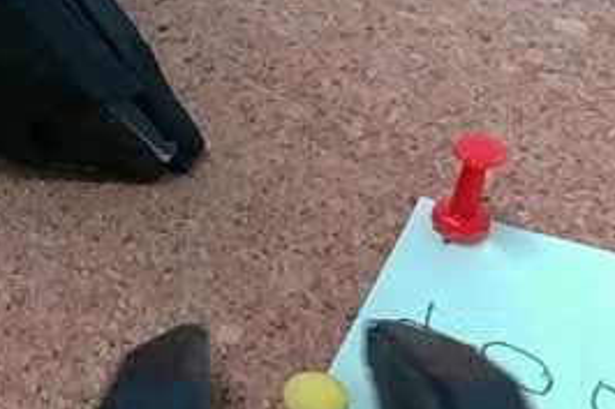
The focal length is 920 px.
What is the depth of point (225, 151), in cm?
13.9
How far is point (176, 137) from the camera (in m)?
0.134
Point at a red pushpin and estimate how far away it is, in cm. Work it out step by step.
Position in the image: (465, 222)
Edges: (456, 241), (480, 135)
Span in the image = sqrt((480 - 456)**2 + (241 - 135)**2) = 109 px
Physical span ~ 1.4 cm
Distance = focal length * physical span / span in the image = 920 * 1.4 / 109 = 11.8 cm
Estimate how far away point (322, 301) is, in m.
0.119
